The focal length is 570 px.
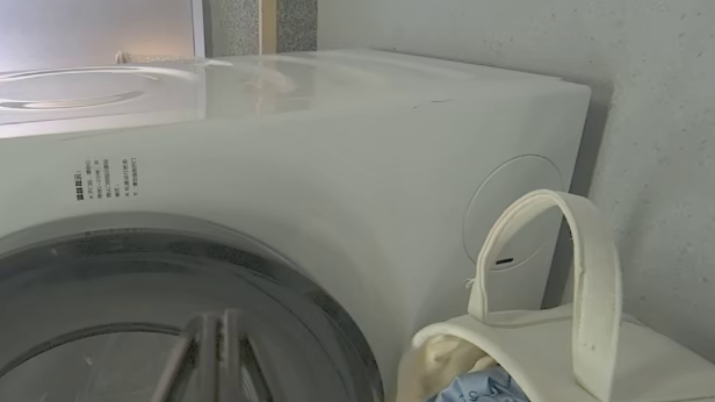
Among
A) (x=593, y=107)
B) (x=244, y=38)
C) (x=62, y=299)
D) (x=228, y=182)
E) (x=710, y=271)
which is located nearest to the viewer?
(x=62, y=299)

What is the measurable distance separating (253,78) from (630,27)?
0.34 meters

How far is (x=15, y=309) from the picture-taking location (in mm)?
366

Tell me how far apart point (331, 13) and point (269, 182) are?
2.422 feet

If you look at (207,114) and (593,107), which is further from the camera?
(593,107)

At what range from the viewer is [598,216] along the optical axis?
1.302 ft

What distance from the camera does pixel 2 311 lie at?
1.188 ft

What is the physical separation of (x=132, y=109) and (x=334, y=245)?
20.4 centimetres

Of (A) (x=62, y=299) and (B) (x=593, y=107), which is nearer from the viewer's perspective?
(A) (x=62, y=299)

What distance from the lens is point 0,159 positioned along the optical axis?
1.176ft

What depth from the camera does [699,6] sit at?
1.690 feet

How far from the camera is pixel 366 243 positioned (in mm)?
511

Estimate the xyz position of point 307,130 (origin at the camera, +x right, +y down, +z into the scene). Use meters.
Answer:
(-0.040, -0.055, 0.454)

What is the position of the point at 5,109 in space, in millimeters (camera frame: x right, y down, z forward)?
(-296, -81, 439)

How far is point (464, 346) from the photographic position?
527 millimetres

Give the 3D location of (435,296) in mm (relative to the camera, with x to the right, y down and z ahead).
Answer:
(71, 91, 564)

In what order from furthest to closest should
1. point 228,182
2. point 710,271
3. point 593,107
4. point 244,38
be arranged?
point 244,38, point 593,107, point 710,271, point 228,182

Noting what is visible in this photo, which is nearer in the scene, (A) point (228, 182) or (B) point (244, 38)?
(A) point (228, 182)

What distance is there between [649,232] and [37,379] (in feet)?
1.79

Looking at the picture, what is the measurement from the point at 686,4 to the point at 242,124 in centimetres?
36.6

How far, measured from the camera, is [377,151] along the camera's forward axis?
0.49 m

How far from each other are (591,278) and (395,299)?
0.651ft

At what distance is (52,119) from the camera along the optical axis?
412 mm
